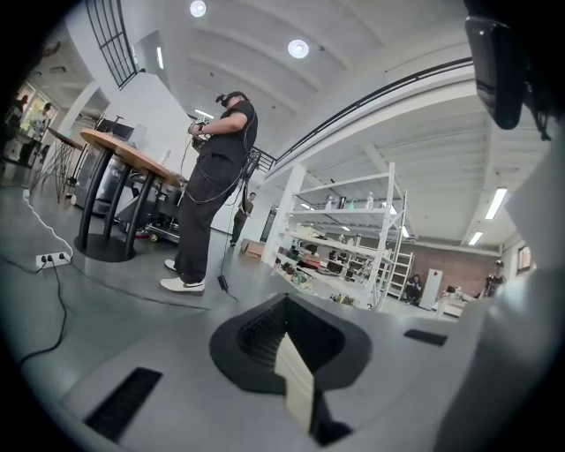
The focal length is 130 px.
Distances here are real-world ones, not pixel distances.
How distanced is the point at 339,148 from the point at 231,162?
2.020 meters

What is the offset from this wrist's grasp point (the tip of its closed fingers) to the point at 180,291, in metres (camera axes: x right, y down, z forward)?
(-0.725, 0.389, 0.618)

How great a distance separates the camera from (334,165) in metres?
2.808

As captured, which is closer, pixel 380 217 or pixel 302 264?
pixel 380 217

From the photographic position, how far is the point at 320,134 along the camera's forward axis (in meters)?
2.206

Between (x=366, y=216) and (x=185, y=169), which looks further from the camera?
(x=185, y=169)

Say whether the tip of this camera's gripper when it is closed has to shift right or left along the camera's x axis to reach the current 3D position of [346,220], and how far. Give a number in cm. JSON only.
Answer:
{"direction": "right", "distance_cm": 88.6}

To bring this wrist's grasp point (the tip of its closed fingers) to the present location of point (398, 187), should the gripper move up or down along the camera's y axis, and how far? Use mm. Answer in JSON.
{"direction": "up", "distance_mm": 543}

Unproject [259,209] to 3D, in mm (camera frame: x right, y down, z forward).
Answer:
(-1100, -810, 5851)

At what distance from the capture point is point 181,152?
2.394m

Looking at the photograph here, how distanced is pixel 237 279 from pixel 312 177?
3247mm

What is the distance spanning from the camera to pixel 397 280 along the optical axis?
411.1 centimetres

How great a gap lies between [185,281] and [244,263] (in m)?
1.349

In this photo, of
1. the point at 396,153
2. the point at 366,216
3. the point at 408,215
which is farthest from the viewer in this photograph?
the point at 408,215

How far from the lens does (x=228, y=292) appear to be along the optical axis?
1013 mm

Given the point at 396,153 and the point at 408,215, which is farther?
the point at 408,215

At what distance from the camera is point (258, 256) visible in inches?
109.15

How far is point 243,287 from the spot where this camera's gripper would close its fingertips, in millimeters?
1309

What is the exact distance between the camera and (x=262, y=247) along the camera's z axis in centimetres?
281.9

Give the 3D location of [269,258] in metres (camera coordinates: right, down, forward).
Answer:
(-0.300, 0.614, 2.627)

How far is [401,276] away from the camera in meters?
4.051

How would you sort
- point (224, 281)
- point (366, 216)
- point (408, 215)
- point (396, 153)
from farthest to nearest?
point (408, 215) → point (396, 153) → point (366, 216) → point (224, 281)

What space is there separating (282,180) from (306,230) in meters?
2.384

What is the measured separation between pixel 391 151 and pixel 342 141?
93.3 cm

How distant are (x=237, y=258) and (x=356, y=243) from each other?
1.913 metres

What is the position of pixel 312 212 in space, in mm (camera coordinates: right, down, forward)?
(436, -238, 2015)

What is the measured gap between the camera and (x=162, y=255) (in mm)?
1071
